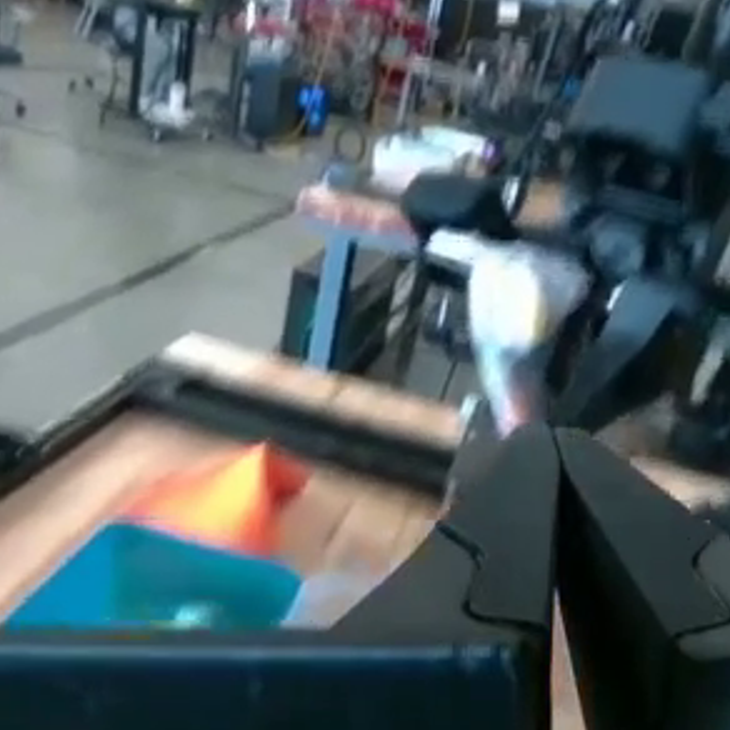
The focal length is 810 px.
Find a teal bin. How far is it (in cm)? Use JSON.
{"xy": [138, 578], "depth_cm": 50.0}
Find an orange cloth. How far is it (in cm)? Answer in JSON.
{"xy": [216, 503], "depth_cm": 54.9}
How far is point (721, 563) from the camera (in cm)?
6.8
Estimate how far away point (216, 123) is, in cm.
567.6
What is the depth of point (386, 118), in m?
5.43
